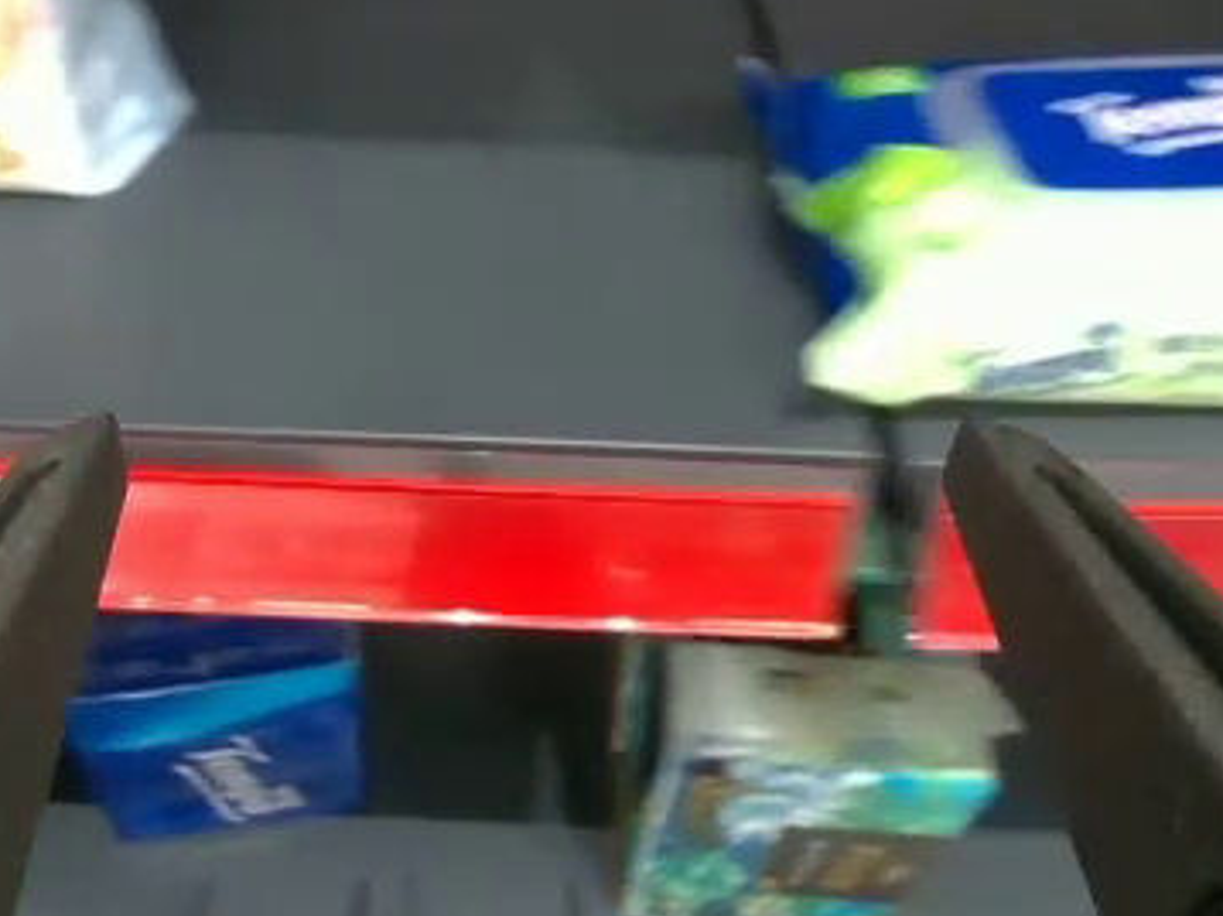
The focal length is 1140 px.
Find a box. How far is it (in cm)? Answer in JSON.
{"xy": [825, 750], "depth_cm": 46.7}
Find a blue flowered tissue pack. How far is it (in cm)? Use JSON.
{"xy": [1111, 230], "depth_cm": 26.7}
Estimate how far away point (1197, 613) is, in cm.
9.4
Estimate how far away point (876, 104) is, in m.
0.317
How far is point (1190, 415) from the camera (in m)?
0.294
